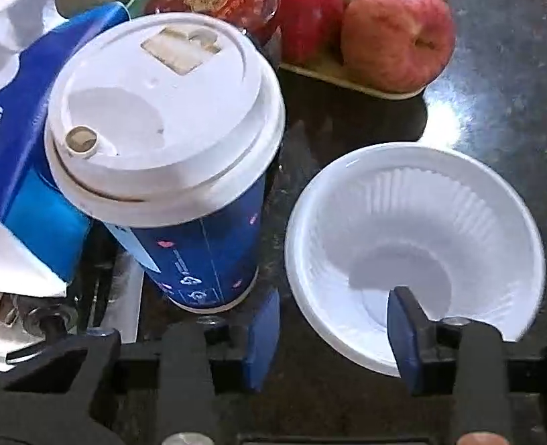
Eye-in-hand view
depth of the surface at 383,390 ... 25 cm.
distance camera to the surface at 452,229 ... 27 cm.
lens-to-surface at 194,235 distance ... 18 cm.
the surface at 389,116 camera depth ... 34 cm.
